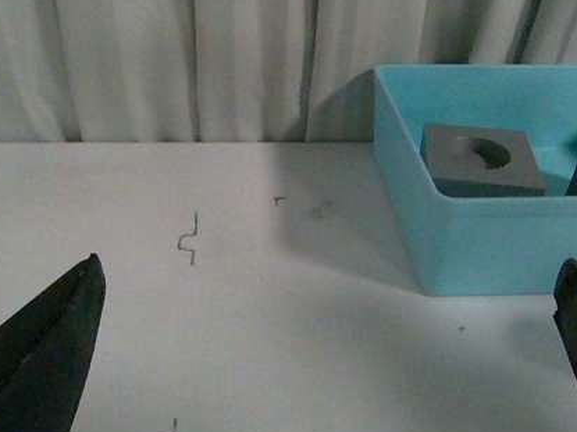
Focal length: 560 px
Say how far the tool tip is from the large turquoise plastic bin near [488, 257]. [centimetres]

35 cm.

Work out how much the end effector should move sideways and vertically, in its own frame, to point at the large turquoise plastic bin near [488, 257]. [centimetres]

Right by 16 cm and down by 21 cm.

